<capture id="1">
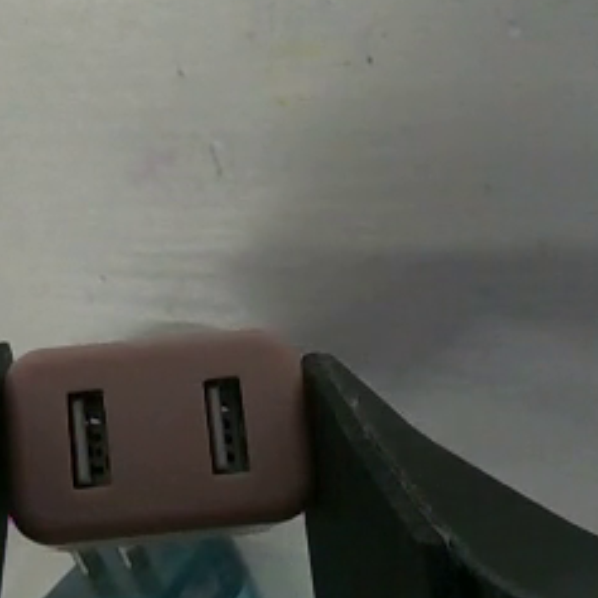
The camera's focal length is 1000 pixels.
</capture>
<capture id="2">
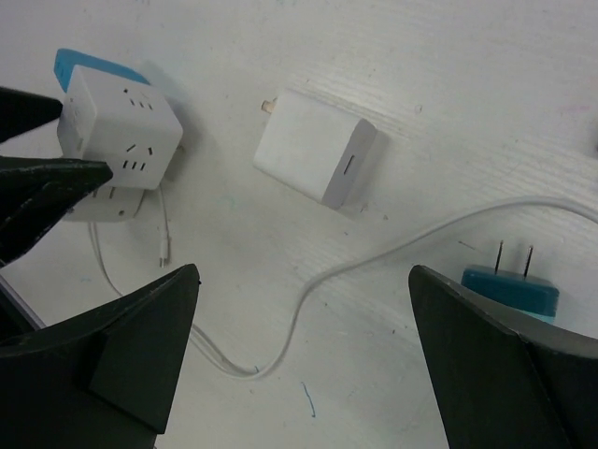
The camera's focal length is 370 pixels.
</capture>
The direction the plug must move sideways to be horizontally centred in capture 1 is right.
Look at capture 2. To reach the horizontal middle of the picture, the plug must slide left.
